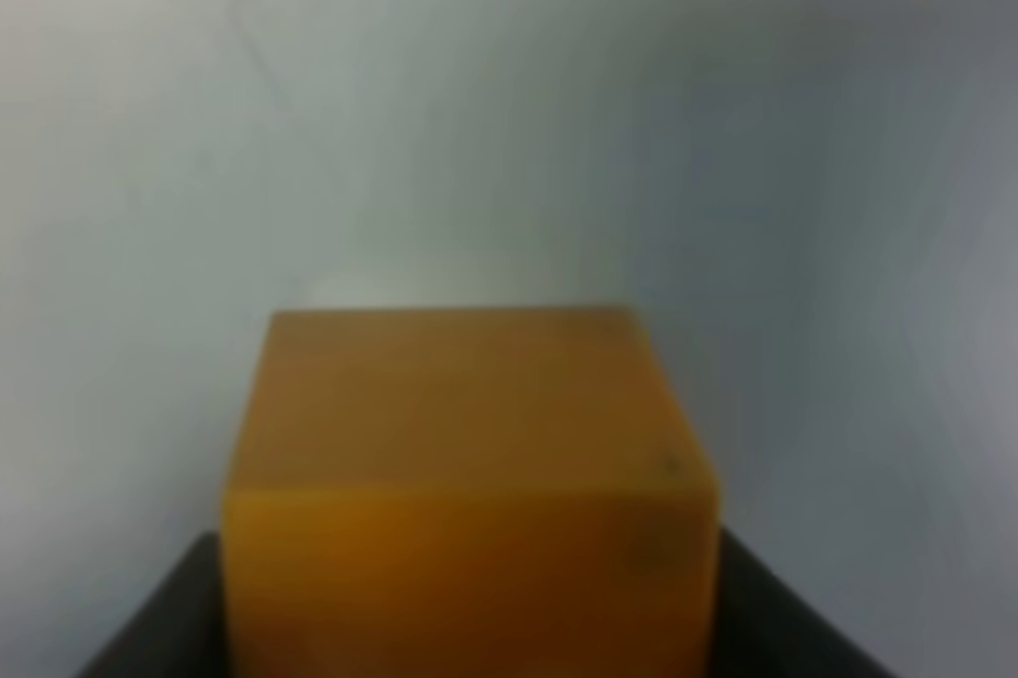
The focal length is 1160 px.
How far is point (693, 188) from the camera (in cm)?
13.1
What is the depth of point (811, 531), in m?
0.146
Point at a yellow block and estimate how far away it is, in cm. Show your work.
Position in the image: (470, 533)
Opposite edges: (223, 533), (716, 533)
Size in the image = 716 - 223 = 493 px
Real size ≈ 4.3 cm
Depth = focal length * real size / size in the image = 1160 * 4.3 / 493 = 10.1 cm
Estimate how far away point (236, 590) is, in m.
0.102
